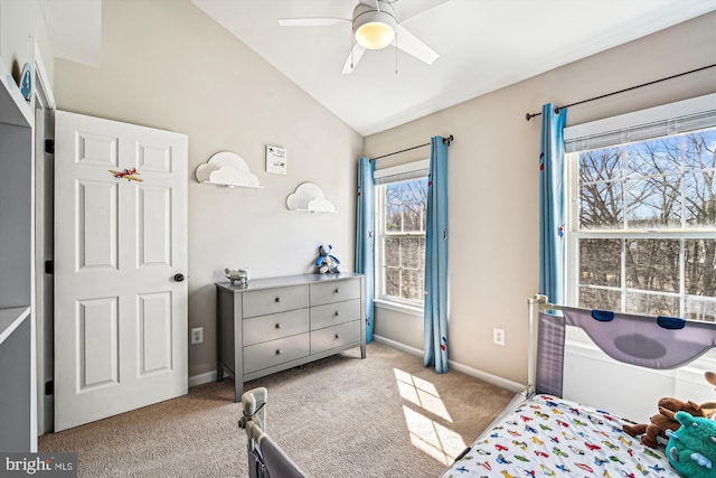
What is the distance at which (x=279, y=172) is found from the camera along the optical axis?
10.4 ft

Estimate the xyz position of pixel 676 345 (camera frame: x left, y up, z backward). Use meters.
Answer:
(-1.46, -0.49, -1.48)

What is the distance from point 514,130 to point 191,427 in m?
3.17

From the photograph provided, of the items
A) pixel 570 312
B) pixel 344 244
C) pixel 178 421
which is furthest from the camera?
pixel 344 244

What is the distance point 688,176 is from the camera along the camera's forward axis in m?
1.87

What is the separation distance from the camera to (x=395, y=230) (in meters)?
3.65

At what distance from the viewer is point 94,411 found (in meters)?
2.16

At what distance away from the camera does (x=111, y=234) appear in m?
2.24

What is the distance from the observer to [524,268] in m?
2.51

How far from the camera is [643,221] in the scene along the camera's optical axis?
2.03 metres

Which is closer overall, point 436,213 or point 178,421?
point 178,421

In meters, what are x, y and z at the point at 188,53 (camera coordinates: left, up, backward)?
(1.40, 1.54, -2.66)

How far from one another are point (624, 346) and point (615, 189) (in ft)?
3.55

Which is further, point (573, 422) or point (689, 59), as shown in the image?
point (689, 59)

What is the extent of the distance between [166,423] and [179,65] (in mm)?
2693

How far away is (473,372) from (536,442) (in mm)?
1619

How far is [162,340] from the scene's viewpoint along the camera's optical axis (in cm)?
244

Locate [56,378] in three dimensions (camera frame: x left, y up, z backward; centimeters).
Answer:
(194, -90, -206)

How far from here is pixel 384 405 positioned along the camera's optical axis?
7.75 ft

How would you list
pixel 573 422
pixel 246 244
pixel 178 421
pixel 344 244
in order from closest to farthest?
pixel 573 422
pixel 178 421
pixel 246 244
pixel 344 244

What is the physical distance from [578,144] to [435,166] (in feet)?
3.63

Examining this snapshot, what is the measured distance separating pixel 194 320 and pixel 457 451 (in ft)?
7.14

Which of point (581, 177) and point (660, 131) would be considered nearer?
point (660, 131)
